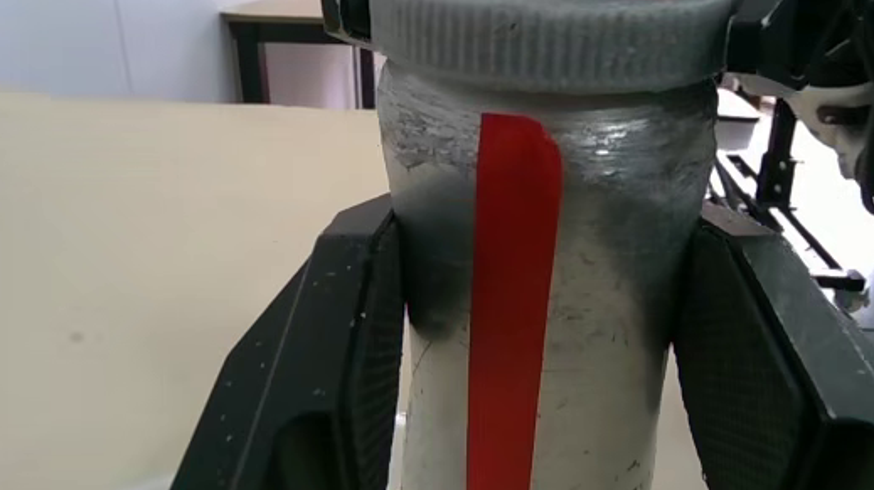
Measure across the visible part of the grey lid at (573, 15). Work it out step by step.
Actual span ≈ 4.0 cm
Edges: (371, 6), (726, 22)
Span in pixels = √((726 − 371)² + (22 − 6)²) = 355 px
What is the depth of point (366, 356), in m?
0.066
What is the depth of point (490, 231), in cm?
7.5
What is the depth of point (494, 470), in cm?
8.7
